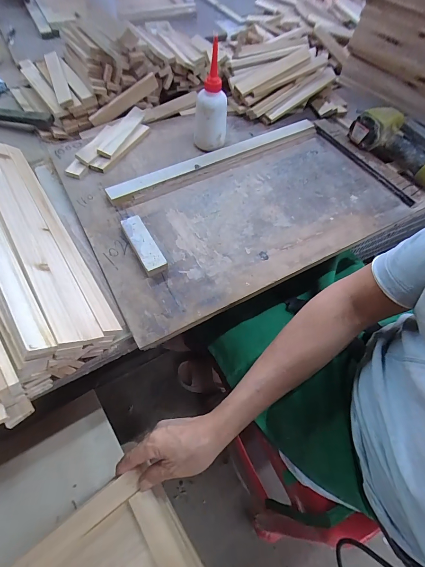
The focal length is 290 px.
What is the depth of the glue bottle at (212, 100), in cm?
52.2
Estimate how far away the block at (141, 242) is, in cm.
43.2
